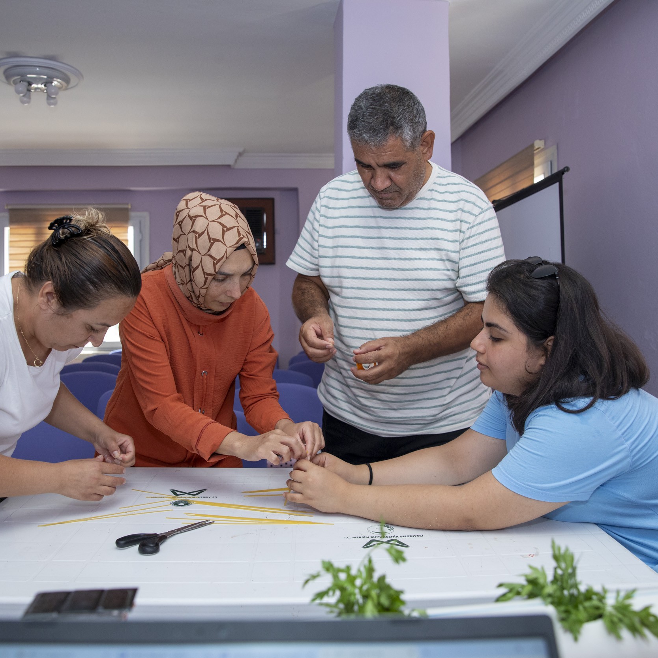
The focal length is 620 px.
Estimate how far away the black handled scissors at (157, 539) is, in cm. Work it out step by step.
Edges: (115, 541), (212, 522)
True size parallel to the image plane ≈ 19.2 cm
Size in pixels = √((212 − 115)² + (541 − 522)²) = 99 px
Depth = focal length × true size ÷ size in pixels = 620 × 19.2 ÷ 99 = 120.2 cm
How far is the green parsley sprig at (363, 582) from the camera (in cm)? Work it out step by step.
Edges: (322, 561), (424, 614)
True size parallel to the image plane ≈ 14.0 cm
Size in pixels = √((424 − 322)² + (614 − 561)²) = 115 px
Depth = focal length × true size ÷ size in pixels = 620 × 14.0 ÷ 115 = 75.5 cm
